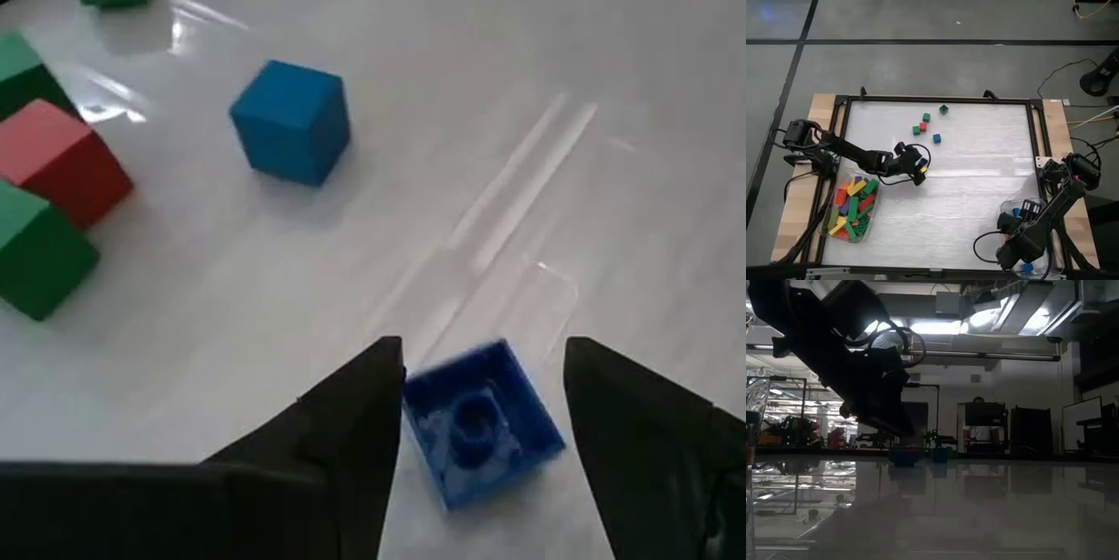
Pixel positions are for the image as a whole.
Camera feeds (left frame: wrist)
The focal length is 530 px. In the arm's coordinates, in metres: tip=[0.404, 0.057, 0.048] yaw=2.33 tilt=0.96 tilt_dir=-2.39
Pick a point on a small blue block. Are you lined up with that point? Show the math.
Small blue block: at (478, 425)
Spot straight below the gripper: (457, 424)
Error right in the image ~ 0.006 m
Error up in the image ~ 0.002 m
Image right, in the arm's axes = (cos(yaw), sin(yaw)) = (cos(2.33), sin(2.33)) = (-0.688, 0.725)
Image up, in the arm's axes = (-sin(yaw), cos(yaw)) = (-0.725, -0.688)
Move = error right * image right + error up * image up = 0.006 * (-0.688, 0.725) + 0.002 * (-0.725, -0.688) = (-0.006, 0.003) m
Goal = tip + move = (0.404, 0.057) + (-0.006, 0.003) = (0.398, 0.060) m
Distance to move = sqrt((-0.006)**2 + 0.003**2) = 0.007 m
Lined up (within 0.02 m)? 0.007 < 0.02, so yes
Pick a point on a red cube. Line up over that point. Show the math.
Red cube: at (57, 156)
Spot straight below the gripper: (457, 424)
Error right in the image ~ -0.128 m
Error up in the image ~ 0.082 m
Image right, in the arm's axes = (cos(yaw), sin(yaw)) = (cos(2.33), sin(2.33)) = (-0.688, 0.725)
Image up, in the arm's axes = (-sin(yaw), cos(yaw)) = (-0.725, -0.688)
Move = error right * image right + error up * image up = -0.128 * (-0.688, 0.725) + 0.082 * (-0.725, -0.688) = (0.029, -0.149) m
Goal = tip + move = (0.404, 0.057) + (0.029, -0.149) = (0.433, -0.092) m
Distance to move = sqrt(0.029**2 + (-0.149)**2) = 0.152 m
Lined up before moving (within 0.02 m)? 0.152 >= 0.02, so no
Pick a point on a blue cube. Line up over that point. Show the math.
Blue cube: at (287, 121)
Spot straight below the gripper: (457, 424)
Error right in the image ~ -0.054 m
Error up in the image ~ 0.094 m
Image right, in the arm's axes = (cos(yaw), sin(yaw)) = (cos(2.33), sin(2.33)) = (-0.688, 0.725)
Image up, in the arm's axes = (-sin(yaw), cos(yaw)) = (-0.725, -0.688)
Move = error right * image right + error up * image up = -0.054 * (-0.688, 0.725) + 0.094 * (-0.725, -0.688) = (-0.031, -0.104) m
Goal = tip + move = (0.404, 0.057) + (-0.031, -0.104) = (0.373, -0.047) m
Distance to move = sqrt((-0.031)**2 + (-0.104)**2) = 0.109 m
Lined up before moving (within 0.02 m)? 0.109 >= 0.02, so no
